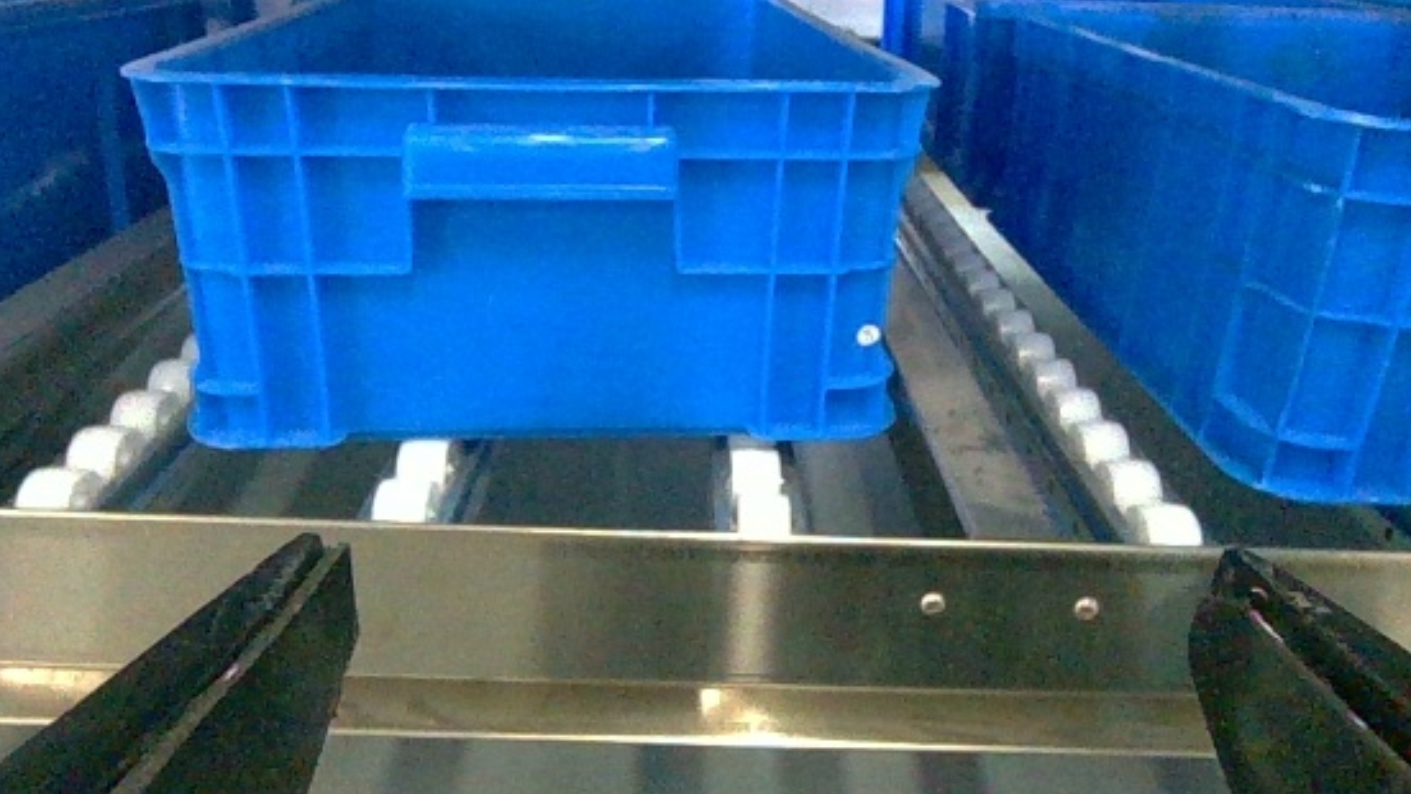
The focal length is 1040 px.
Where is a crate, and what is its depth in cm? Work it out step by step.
Pixel: (477, 208)
Edge pixels: (175, 219), (897, 206)
Size in the image = sqrt((897 - 175)^2 + (219 - 206)^2) = 722 px
True size: about 29.2 cm
Depth = focal length * true size / size in the image = 1040 * 29.2 / 722 = 42.1 cm
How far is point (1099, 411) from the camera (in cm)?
53.3
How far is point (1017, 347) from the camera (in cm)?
60.9
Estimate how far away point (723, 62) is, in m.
0.815
